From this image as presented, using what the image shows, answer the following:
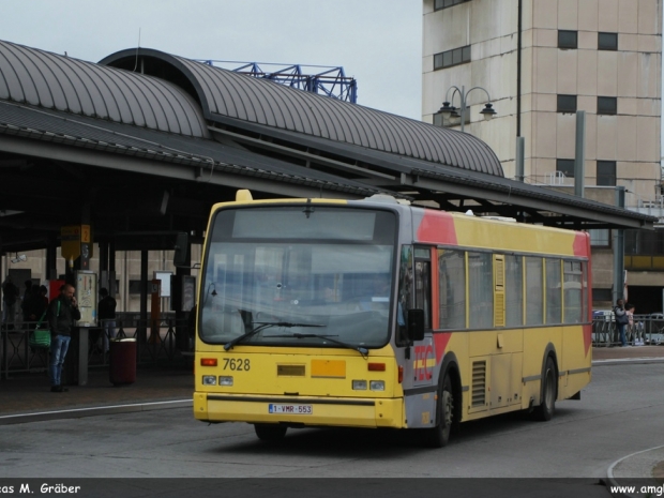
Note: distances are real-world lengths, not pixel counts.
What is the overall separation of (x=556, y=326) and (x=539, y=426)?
71.9 inches

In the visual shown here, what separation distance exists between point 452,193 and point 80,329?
10.9 meters

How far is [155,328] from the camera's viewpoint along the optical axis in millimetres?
29381

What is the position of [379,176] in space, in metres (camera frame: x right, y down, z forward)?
(1.06, -1.61, 28.85)

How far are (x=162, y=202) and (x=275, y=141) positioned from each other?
27.7ft

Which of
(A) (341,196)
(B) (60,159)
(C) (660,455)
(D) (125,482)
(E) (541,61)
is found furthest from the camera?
(E) (541,61)

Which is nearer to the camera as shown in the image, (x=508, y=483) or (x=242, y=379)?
(x=508, y=483)

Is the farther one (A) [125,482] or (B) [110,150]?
(B) [110,150]

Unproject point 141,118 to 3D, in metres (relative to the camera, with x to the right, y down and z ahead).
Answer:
(-3.97, -2.73, 27.19)

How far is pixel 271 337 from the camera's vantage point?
13348 mm

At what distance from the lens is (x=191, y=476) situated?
452 inches

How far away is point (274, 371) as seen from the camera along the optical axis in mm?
13270

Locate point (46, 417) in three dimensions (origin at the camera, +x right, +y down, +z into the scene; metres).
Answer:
(-3.78, 2.23, 17.21)

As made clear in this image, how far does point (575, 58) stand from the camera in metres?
79.8

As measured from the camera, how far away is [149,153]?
20.2 metres

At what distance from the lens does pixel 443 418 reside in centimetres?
1429

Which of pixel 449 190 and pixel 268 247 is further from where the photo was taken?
pixel 449 190

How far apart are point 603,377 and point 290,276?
16.9 m

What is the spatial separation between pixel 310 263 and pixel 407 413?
1839mm

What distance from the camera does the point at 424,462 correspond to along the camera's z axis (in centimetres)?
1295

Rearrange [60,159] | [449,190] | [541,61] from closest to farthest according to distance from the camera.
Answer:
1. [60,159]
2. [449,190]
3. [541,61]

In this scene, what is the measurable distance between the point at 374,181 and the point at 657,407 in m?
10.3

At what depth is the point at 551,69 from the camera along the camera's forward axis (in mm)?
79710
